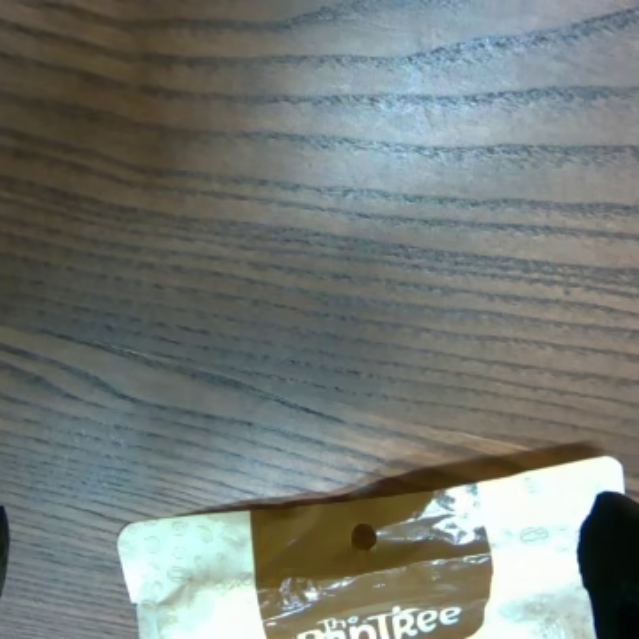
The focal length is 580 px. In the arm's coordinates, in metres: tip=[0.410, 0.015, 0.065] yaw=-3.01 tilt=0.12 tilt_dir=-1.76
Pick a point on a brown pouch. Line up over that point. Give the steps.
Brown pouch: at (446, 565)
Spot straight below the gripper: (260, 356)
Error right in the image ≈ 0.056 m
Error up in the image ≈ -0.062 m
Image right, in the arm's axes = (cos(yaw), sin(yaw)) = (cos(-3.01), sin(-3.01)) = (-0.991, -0.131)
Image up, in the arm's axes = (-sin(yaw), cos(yaw)) = (0.131, -0.991)
Move = error right × image right + error up × image up = 0.056 × (-0.991, -0.131) + (-0.062) × (0.131, -0.991) = (-0.064, 0.054) m
Goal = tip + move = (0.410, 0.015) + (-0.064, 0.054) = (0.346, 0.069) m
Distance to move = √((-0.064)² + 0.054²) = 0.084 m
Lined up to begin with (within 0.02 m)? 0.084 ≥ 0.02, so no
